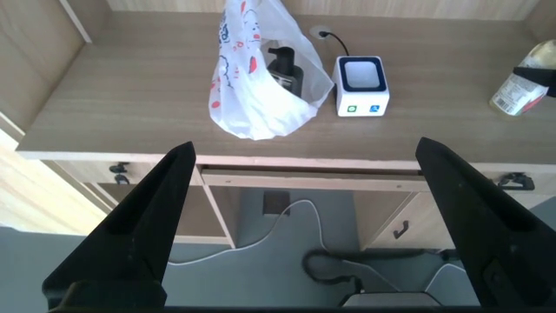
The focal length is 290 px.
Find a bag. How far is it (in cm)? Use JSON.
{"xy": [257, 111], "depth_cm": 48.3}
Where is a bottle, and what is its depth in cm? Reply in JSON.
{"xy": [519, 94], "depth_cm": 55.7}
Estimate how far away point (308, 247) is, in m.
1.122
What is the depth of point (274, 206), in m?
1.214
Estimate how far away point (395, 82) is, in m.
0.632
